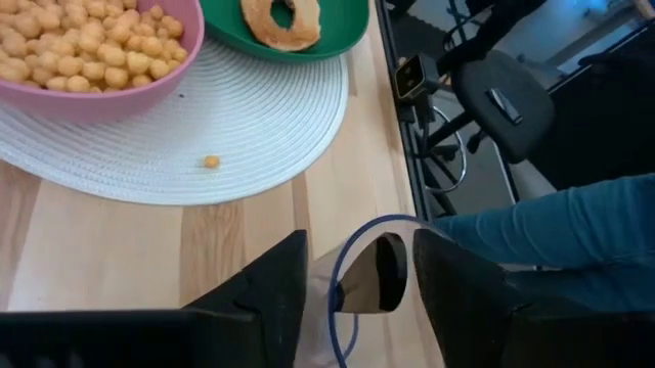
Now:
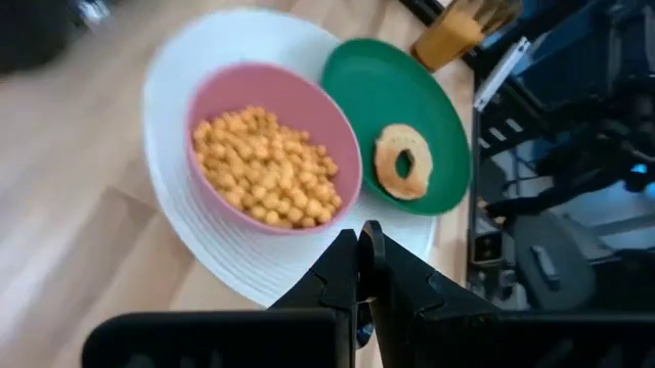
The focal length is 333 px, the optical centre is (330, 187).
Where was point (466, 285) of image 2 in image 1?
[399, 129]
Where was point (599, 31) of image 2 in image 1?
out of view
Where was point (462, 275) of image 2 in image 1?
[392, 116]
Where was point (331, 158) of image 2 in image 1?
[170, 17]
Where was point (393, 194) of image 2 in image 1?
[280, 49]
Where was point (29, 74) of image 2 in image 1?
out of view
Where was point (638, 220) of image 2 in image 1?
[588, 37]
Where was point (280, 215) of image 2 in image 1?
[94, 80]
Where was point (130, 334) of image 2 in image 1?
on the gripper
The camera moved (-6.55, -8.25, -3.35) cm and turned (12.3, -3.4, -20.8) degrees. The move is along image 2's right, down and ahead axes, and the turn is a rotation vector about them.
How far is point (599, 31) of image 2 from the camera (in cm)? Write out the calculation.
Same point in image 1: out of view, so can't triangulate
Depth by eye ≈ 77.4 cm
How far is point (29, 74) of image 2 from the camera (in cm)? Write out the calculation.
Same point in image 1: out of view, so can't triangulate
Depth by eye ≈ 24.6 cm
